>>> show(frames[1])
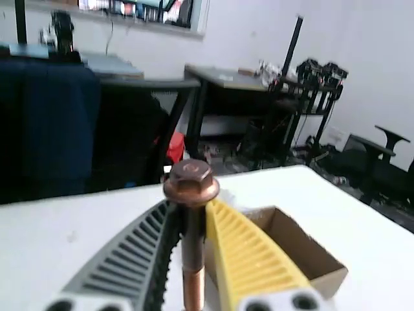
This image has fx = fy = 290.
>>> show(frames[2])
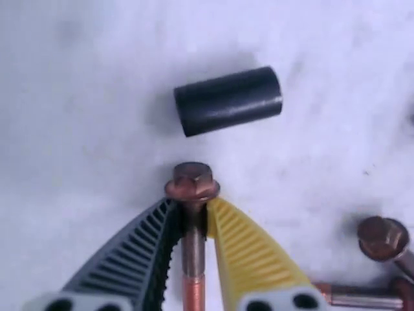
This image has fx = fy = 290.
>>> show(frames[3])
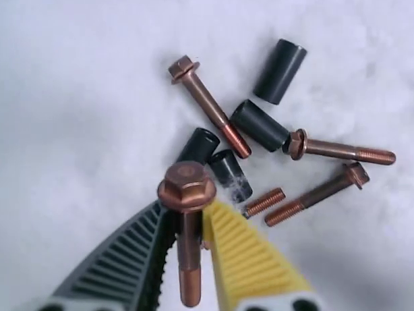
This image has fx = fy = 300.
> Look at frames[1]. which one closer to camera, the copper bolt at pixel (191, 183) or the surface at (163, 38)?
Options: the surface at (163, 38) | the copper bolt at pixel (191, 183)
the copper bolt at pixel (191, 183)
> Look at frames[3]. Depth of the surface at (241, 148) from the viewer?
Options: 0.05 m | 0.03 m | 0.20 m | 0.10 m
0.20 m
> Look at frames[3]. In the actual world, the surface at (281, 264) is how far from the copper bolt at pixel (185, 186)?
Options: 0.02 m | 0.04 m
0.04 m
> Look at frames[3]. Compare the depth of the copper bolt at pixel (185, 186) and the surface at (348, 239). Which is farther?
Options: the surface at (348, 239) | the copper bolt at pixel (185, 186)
the surface at (348, 239)
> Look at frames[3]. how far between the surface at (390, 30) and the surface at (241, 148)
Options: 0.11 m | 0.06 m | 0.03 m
0.11 m
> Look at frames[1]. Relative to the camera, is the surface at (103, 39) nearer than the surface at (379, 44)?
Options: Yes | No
Yes
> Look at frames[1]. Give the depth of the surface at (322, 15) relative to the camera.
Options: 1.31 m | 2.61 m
2.61 m
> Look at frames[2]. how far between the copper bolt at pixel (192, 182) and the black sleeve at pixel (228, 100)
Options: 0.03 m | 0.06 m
0.03 m
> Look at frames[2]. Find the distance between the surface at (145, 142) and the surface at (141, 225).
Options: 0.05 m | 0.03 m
0.03 m
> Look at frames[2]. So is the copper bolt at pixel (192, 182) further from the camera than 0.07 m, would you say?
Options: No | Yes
Yes
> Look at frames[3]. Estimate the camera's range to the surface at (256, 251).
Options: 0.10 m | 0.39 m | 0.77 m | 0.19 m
0.10 m
